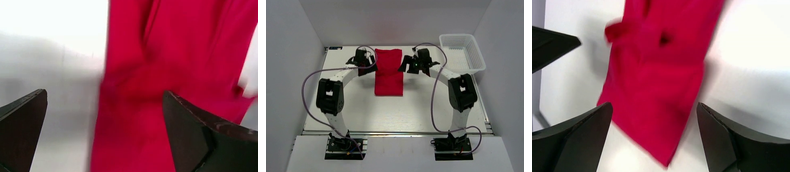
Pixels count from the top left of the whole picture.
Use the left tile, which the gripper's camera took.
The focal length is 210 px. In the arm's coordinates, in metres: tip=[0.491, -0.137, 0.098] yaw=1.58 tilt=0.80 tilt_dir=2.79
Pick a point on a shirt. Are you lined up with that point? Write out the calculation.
Shirt: at (178, 48)
Where the gripper would land if it went straight down: (80, 76)
Gap right in the image ≈ 0.112 m
Gap up in the image ≈ 0.029 m
Image right, in the arm's axes = (cos(yaw), sin(yaw)) = (cos(1.58), sin(1.58)) = (-0.009, 1.000)
Image up, in the arm's axes = (-sin(yaw), cos(yaw)) = (-1.000, -0.009)
Move = gap right × image right + gap up × image up = 0.112 × (-0.009, 1.000) + 0.029 × (-1.000, -0.009) = (-0.030, 0.112) m
Target = tip + move = (0.491, -0.137) + (-0.030, 0.112) = (0.461, -0.025) m
Length of the move = √((-0.030)² + 0.112²) = 0.116 m
Lined up (within 0.02 m)? 0.116 ≥ 0.02, so no
